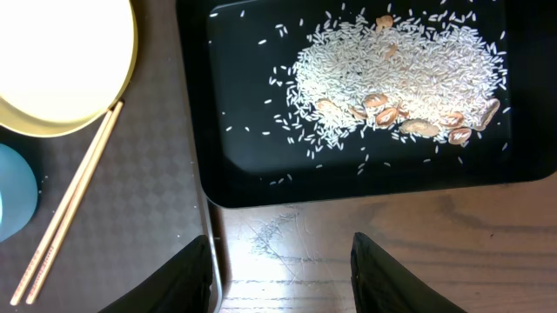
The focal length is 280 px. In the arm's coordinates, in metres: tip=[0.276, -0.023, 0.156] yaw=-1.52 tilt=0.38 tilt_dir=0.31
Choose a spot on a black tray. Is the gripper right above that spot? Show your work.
Black tray: pixel (246, 159)
Where the gripper would land: (295, 183)
Error right in the image ≈ -0.045 m
Error up in the image ≈ 0.021 m
Image right, in the arm's axes = (cos(yaw), sin(yaw)) = (cos(-1.52), sin(-1.52)) = (0.051, -0.999)
Image up, in the arm's axes = (-sin(yaw), cos(yaw)) = (0.999, 0.051)
Move = error right × image right + error up × image up = -0.045 × (0.051, -0.999) + 0.021 × (0.999, 0.051) = (0.019, 0.046) m
New position = tip + move = (0.276, -0.023) + (0.019, 0.046) = (0.295, 0.023) m
Length of the move = √(0.019² + 0.046²) = 0.050 m
Lined up (within 0.02 m)? 0.050 ≥ 0.02, so no
